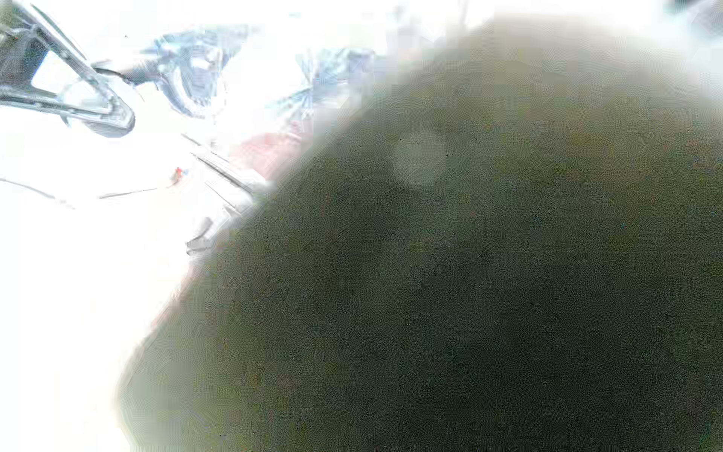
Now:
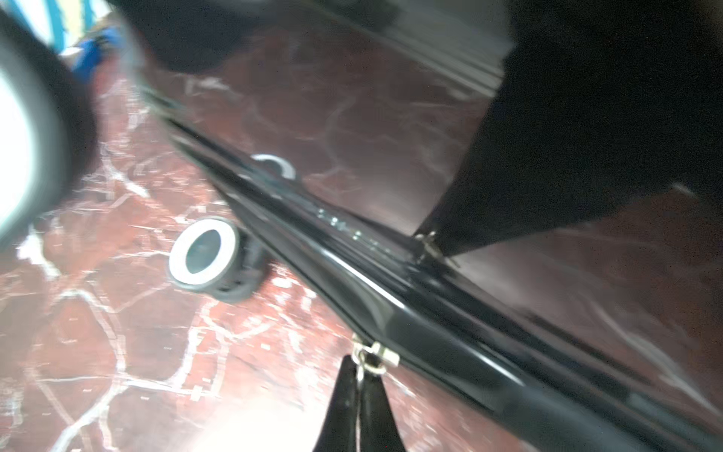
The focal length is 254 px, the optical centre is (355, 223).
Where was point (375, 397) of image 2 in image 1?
moved
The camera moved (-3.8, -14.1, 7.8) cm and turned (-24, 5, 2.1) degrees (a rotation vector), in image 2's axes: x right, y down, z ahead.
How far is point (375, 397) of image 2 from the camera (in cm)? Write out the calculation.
Same point in image 1: it moved, so can't triangulate
Depth: about 7.2 cm
